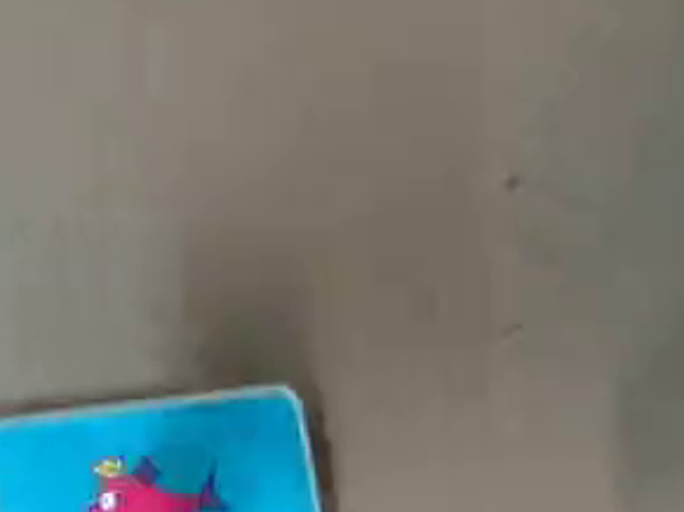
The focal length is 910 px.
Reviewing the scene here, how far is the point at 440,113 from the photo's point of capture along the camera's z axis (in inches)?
6.86

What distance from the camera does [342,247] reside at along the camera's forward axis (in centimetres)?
17.8

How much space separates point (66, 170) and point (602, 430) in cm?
11.8

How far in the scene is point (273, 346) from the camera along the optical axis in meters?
0.18

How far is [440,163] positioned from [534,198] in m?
0.02

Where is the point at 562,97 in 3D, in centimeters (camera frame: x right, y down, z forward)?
(4.1, -3.0, 17.4)

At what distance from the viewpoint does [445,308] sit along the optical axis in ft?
0.59

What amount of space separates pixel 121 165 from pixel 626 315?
0.10 metres

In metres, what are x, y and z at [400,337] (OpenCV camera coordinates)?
(0.011, 0.016, 0.181)

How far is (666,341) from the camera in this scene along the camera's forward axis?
18.1 centimetres

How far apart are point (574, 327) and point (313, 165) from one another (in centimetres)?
6.0

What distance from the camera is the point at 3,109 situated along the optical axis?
174mm

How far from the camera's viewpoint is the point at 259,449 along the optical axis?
18.0 cm

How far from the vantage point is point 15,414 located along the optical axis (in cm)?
18.4

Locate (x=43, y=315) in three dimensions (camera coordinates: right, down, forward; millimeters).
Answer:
(-60, 12, 180)

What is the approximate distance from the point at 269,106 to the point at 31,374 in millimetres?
73

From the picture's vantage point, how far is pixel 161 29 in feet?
0.56
